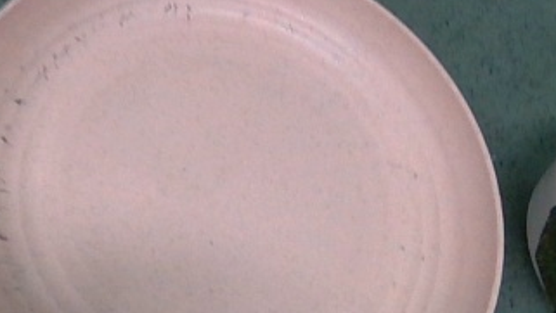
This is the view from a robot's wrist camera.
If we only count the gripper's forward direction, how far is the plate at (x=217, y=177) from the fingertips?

15.3 cm

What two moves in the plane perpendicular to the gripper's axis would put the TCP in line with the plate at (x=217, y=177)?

0.4 cm to the right / 10.2 cm down

